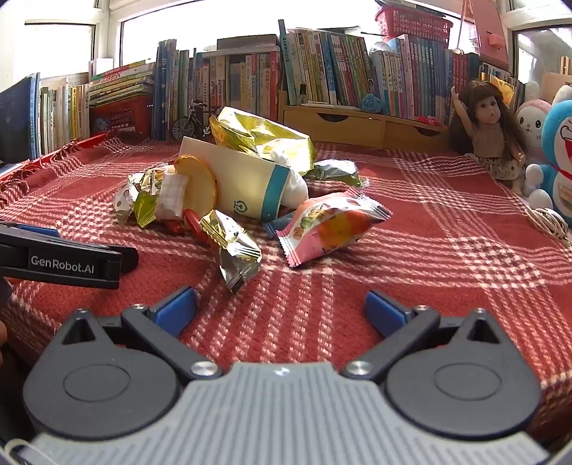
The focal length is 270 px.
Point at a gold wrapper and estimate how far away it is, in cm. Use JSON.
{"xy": [237, 252], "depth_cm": 15.3}
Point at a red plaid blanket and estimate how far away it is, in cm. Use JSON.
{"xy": [457, 247], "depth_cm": 20.6}
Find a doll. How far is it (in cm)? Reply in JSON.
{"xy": [485, 131], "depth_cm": 44.2}
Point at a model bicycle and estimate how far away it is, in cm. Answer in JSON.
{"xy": [189, 126], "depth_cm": 64.2}
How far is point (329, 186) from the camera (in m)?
0.32
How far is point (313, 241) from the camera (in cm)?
18.7
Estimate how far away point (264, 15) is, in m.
0.66
